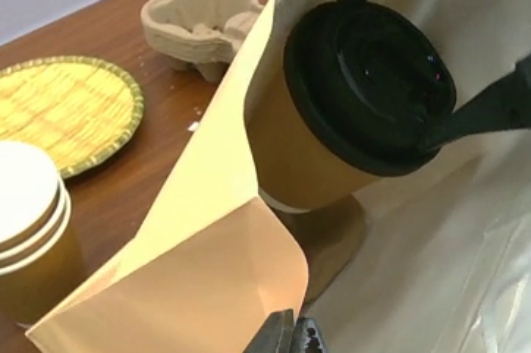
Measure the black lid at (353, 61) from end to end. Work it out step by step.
Physical size ≈ 8.3 cm
Opposite edges: (317, 6), (422, 164)
Size in pixels = √((422 − 317)² + (164 − 6)²) = 190 px
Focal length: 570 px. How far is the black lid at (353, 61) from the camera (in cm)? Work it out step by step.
Depth = focal length × physical size / size in pixels = 570 × 8.3 / 190 = 24.9 cm
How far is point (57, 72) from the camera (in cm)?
57.8
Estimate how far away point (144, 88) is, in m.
0.591
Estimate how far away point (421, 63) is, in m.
0.267
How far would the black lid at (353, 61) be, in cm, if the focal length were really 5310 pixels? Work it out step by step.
Depth = focal length × physical size / size in pixels = 5310 × 8.3 / 190 = 232.0 cm
